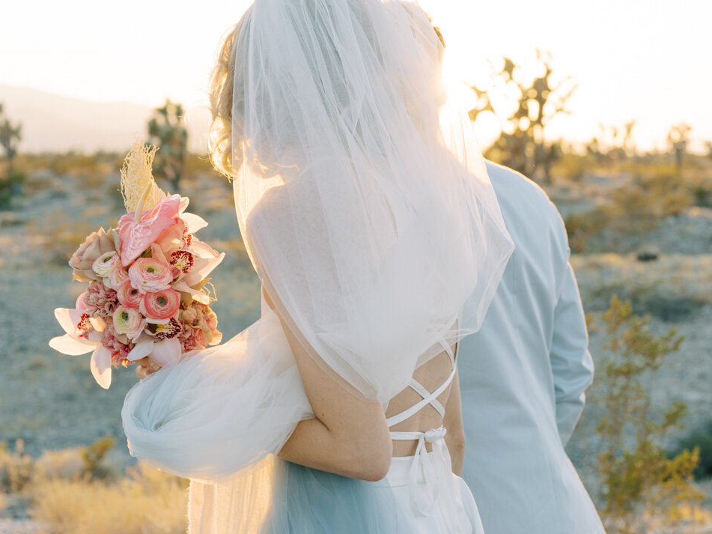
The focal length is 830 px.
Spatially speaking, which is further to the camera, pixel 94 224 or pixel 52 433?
pixel 94 224

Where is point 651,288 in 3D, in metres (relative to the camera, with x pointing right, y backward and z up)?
(4.64, -12.83, -0.34)

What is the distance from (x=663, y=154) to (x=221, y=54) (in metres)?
41.5

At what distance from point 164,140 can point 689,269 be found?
20.4 m

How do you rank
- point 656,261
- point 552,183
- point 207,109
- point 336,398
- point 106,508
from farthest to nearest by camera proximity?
point 552,183 → point 656,261 → point 106,508 → point 207,109 → point 336,398

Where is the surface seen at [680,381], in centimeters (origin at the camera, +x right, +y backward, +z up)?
(415, -1042, -146)

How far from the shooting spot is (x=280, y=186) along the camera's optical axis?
1.42 meters

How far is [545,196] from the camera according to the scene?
234 cm

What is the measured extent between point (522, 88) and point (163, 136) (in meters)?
23.7

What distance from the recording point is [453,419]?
1.84 meters

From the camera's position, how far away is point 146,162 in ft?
5.58

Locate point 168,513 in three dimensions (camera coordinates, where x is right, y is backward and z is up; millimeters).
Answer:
(-1103, -4894, -1454)

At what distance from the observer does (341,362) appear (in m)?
1.39

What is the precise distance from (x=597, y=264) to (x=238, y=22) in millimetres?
13619

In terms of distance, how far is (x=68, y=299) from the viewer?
14.2 m

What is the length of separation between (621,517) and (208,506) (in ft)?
12.8

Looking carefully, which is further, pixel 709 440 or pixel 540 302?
pixel 709 440

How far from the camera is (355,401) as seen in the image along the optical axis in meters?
1.41

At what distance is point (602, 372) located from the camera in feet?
21.3

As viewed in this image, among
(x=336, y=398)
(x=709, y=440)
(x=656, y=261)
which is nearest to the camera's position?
(x=336, y=398)

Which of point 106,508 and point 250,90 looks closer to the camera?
point 250,90

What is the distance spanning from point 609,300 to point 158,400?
38.8 feet

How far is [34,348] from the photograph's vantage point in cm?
1237
